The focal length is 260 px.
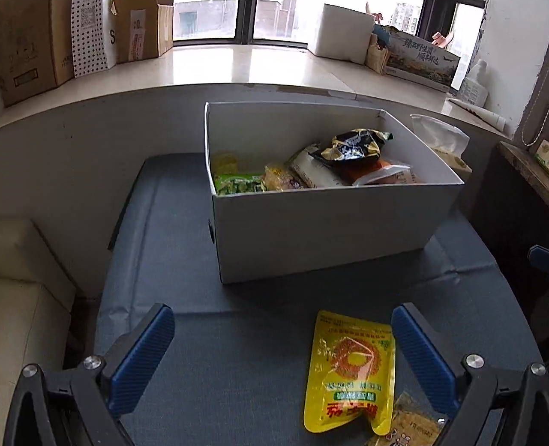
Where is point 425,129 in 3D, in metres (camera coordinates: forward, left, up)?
(0.388, -0.264, 0.167)

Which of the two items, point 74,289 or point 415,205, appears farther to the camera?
point 74,289

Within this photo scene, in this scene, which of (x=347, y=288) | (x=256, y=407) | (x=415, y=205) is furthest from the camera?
(x=347, y=288)

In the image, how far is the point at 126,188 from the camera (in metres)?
0.48

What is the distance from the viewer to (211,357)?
216mm

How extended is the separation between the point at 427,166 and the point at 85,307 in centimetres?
109.1

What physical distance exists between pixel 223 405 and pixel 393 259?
267 millimetres

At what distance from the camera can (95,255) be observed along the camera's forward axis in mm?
599

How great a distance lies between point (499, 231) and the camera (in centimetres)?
84.2

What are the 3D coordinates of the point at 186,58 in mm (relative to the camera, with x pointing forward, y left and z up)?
(539, 224, 412)

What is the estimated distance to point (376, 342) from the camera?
0.23 metres

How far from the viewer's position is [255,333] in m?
0.24

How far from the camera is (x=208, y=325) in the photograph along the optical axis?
0.785 feet

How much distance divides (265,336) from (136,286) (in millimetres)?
151

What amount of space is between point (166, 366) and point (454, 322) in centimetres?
33.0

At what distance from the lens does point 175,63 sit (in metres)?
0.49

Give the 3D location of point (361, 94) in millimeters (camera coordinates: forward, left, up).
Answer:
(416, -153, 232)

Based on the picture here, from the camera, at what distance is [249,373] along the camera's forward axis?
0.21 metres

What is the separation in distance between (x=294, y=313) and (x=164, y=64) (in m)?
0.58

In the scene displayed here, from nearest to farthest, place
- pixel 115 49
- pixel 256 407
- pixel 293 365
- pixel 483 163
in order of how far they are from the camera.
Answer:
pixel 256 407
pixel 293 365
pixel 115 49
pixel 483 163

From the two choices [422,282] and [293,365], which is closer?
[293,365]

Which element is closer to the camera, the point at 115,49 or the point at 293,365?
the point at 293,365

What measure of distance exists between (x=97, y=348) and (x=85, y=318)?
2.532 ft
